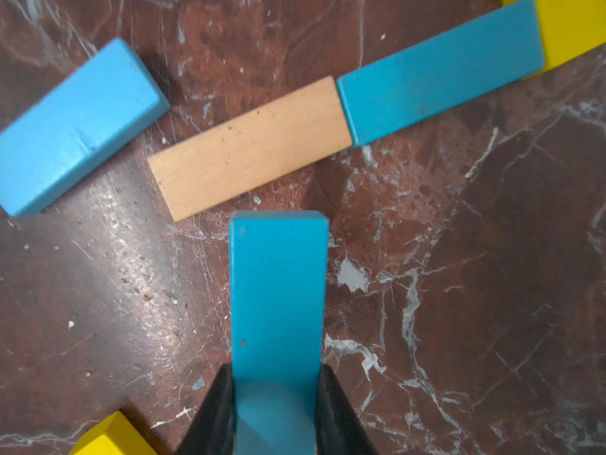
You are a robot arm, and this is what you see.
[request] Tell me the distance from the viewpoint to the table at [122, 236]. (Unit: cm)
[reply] Approximately 12.4 cm
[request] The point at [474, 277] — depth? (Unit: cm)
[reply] Approximately 15.8 cm
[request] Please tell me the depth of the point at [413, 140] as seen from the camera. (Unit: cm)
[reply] Approximately 13.9 cm
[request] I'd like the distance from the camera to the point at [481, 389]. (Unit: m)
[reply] Approximately 0.173 m
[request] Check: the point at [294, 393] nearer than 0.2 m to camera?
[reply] Yes
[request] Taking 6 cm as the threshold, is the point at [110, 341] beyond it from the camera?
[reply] Yes
